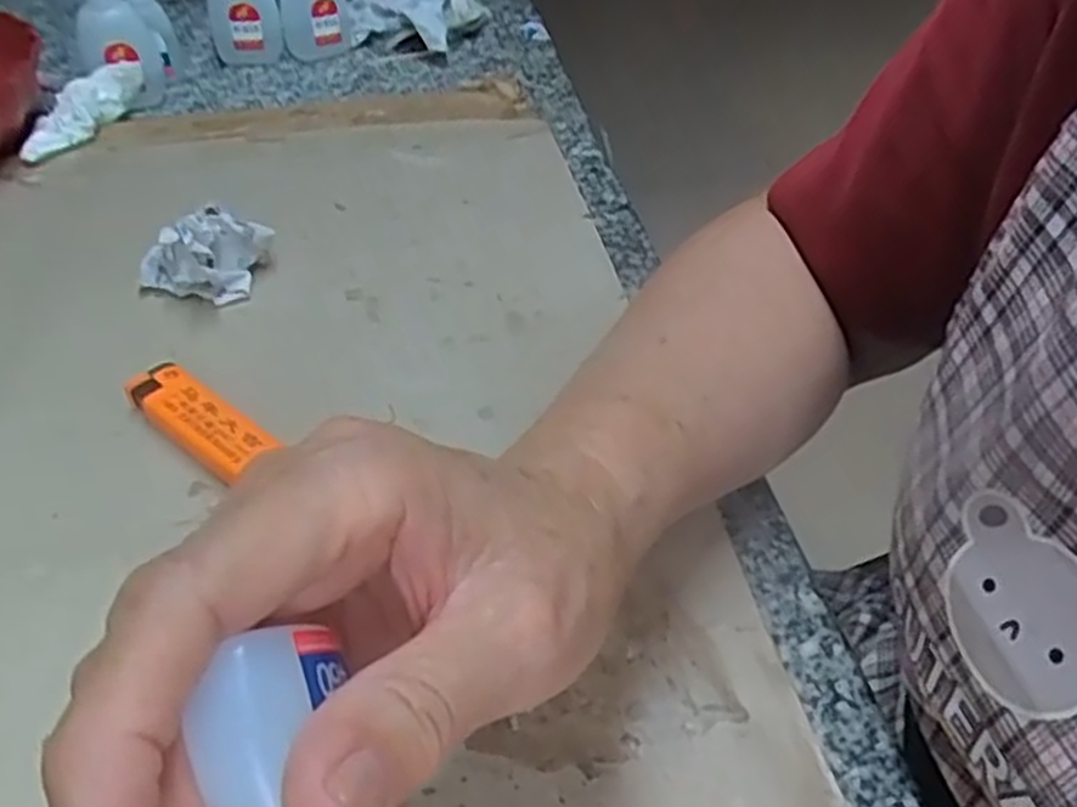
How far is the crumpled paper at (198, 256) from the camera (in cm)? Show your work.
Edge pixels: (157, 236), (268, 262)
True size ~ 5.0 cm
Apparent size = sqrt((268 - 157)**2 + (262 - 236)**2) = 114 px
Focal length ~ 920 px
Depth = focal length * true size / apparent size = 920 * 5.0 / 114 = 40.4 cm
